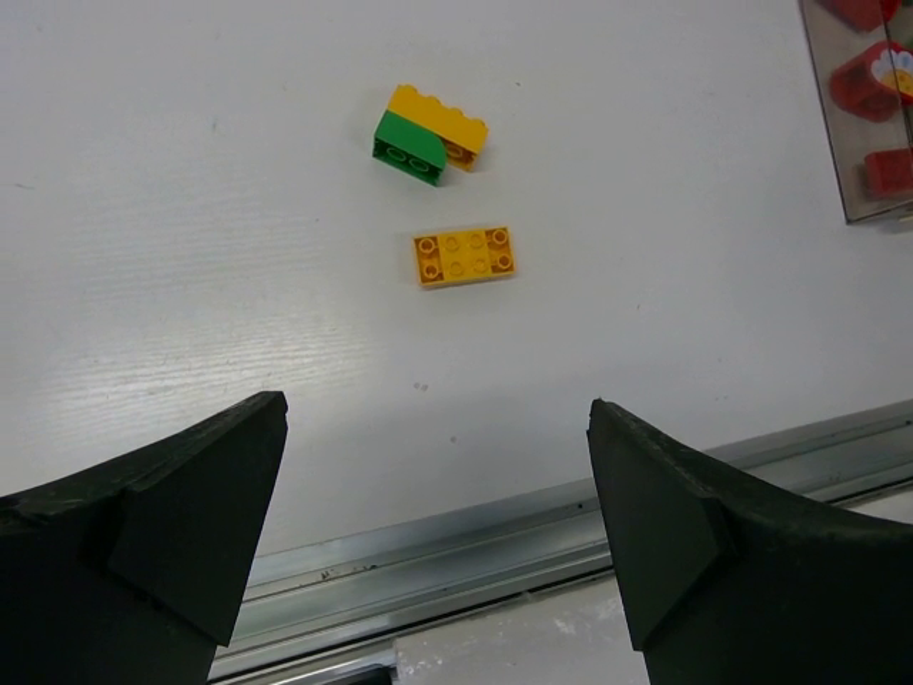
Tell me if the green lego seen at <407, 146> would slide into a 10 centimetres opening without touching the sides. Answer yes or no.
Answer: Yes.
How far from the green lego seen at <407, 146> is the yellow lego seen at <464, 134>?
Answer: 3.7 centimetres.
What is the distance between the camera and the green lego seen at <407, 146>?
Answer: 34.3 centimetres.
